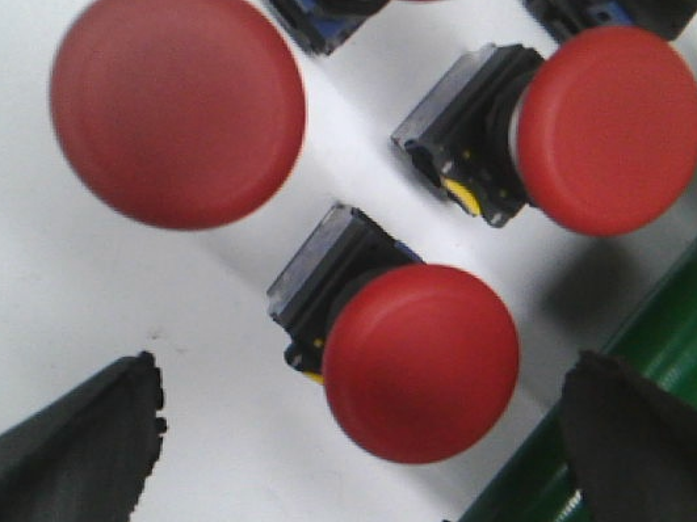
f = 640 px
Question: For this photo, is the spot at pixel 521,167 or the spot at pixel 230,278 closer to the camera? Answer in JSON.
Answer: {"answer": "spot at pixel 521,167"}

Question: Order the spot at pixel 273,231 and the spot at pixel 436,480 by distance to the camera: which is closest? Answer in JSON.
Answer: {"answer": "spot at pixel 273,231"}

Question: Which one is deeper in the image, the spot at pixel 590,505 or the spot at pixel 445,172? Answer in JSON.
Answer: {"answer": "spot at pixel 445,172"}

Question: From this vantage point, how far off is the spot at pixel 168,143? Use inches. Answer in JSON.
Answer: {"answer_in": 3.9}

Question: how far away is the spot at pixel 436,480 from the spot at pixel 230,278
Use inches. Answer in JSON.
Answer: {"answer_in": 3.8}

